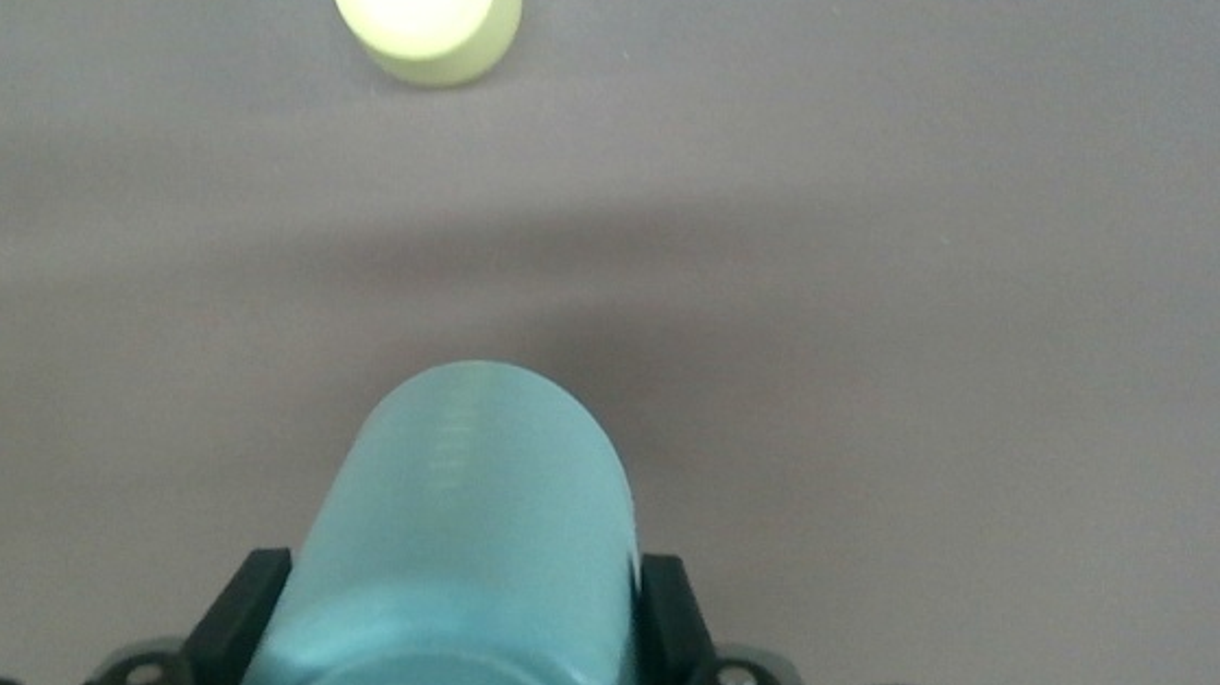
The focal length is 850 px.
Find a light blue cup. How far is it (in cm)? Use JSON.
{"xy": [446, 662], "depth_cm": 10.9}
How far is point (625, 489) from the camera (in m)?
0.181
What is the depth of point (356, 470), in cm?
15.7
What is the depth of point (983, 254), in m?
0.394
